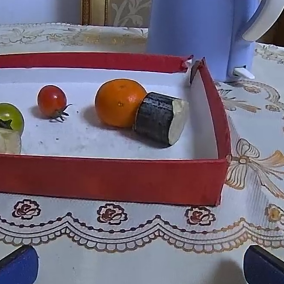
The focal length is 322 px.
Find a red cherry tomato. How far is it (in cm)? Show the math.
Pixel: (52, 100)
Edge pixels: (49, 119), (54, 85)
Size in pixels = √((54 − 49)² + (119 − 85)²) = 34 px
Physical size ≈ 2.7 cm
Distance from the camera = focal length × physical size / size in pixels = 322 × 2.7 / 34 = 25.6 cm
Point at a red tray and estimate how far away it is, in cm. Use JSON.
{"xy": [34, 176], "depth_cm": 16.9}
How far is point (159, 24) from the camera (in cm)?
34.6
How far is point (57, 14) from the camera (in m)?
0.787
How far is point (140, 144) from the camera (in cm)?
22.9
